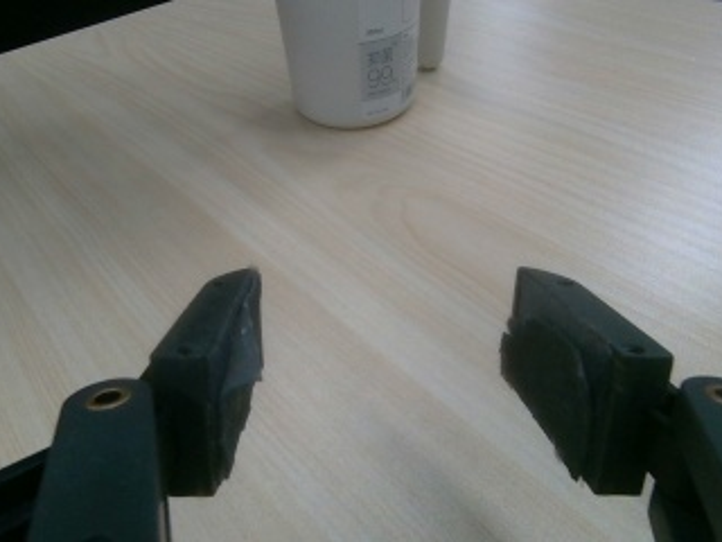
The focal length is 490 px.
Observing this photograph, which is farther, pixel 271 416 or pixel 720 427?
pixel 271 416

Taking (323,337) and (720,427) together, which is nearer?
(720,427)

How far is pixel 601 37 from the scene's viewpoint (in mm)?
334

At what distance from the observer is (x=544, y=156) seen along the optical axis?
23.8 cm

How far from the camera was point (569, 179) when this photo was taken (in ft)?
0.738

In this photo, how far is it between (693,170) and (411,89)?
13.8 centimetres

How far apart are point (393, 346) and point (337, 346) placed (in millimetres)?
19

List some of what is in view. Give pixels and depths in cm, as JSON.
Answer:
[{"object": "cup", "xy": [350, 57], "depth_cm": 23.0}]

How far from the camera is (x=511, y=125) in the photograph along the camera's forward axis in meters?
0.259

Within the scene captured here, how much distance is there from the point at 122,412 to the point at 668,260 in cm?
19.3

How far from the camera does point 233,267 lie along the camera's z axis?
0.192m

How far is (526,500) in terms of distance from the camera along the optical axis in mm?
128

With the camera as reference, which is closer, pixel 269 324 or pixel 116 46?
pixel 269 324

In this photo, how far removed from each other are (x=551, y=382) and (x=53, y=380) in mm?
154

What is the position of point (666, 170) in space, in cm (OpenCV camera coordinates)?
(13.8, -4.5, 22.6)

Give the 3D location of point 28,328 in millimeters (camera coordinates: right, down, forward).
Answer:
(-123, 21, 174)

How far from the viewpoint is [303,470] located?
13.5 cm

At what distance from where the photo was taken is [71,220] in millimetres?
217
